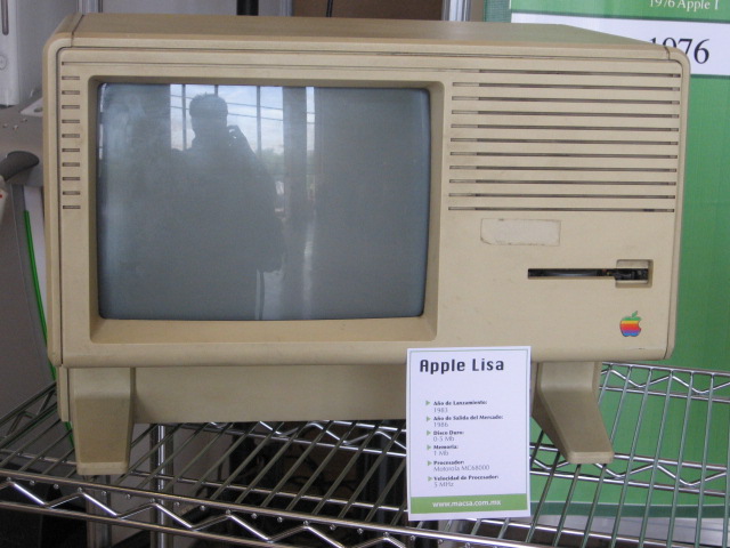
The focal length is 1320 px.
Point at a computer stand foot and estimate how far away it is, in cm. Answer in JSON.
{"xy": [100, 419], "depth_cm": 101.1}
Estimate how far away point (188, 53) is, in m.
0.938
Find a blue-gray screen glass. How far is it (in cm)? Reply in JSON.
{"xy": [262, 202], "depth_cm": 98.7}
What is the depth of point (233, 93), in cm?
96.8
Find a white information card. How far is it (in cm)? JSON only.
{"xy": [469, 434], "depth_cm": 98.4}
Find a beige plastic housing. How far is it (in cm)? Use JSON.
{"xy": [492, 219], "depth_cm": 96.8}
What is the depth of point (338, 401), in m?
1.060
